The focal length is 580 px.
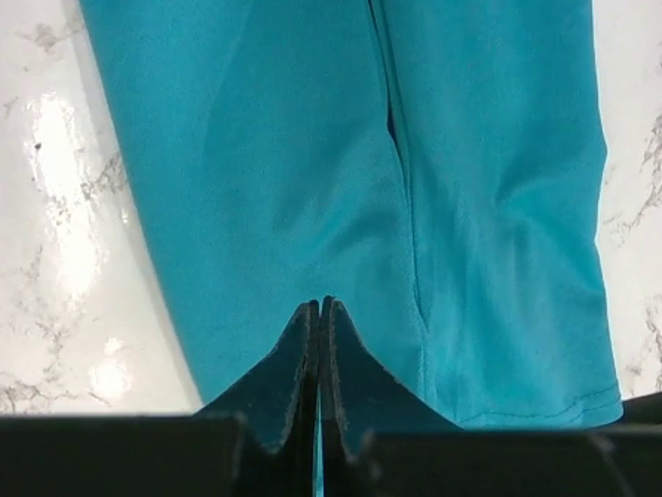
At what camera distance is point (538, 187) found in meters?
0.260

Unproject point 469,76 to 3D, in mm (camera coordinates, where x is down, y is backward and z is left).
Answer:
(-71, -240, -57)

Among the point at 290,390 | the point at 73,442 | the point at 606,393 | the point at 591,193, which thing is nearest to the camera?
the point at 73,442

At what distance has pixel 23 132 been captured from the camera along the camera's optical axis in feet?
0.690

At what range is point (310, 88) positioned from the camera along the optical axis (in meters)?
0.228

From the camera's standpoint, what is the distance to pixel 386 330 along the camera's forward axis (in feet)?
0.834

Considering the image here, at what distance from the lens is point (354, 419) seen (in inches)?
3.02

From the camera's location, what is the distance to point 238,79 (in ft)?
0.726

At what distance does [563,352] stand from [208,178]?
188 millimetres

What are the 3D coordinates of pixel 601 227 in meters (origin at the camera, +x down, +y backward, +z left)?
(-0.010, -0.285, -0.133)

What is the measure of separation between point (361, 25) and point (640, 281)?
0.195 meters

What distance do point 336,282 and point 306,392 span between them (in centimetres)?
16.1

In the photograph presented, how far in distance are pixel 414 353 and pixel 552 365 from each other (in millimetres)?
75

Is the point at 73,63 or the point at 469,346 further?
the point at 469,346

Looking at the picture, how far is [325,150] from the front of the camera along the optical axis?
0.235 metres

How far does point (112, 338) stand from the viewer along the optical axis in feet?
0.782

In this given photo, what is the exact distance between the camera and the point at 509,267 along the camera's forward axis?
0.870ft

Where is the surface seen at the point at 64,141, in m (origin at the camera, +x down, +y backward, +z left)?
(-0.040, -0.215, 0.099)

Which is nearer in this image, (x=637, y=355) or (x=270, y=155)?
(x=270, y=155)

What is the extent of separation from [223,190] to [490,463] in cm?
20.7

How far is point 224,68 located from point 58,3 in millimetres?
62

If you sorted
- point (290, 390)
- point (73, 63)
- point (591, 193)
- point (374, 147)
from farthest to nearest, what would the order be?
point (591, 193) > point (374, 147) > point (73, 63) > point (290, 390)

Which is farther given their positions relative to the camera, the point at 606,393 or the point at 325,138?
the point at 606,393
